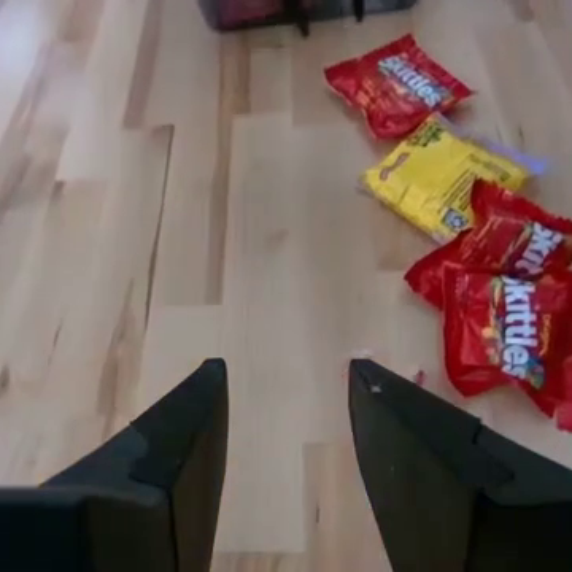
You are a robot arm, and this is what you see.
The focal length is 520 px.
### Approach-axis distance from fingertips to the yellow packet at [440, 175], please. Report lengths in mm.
About 198 millimeters.

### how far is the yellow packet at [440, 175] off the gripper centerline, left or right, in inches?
Just about 4.0 inches right.

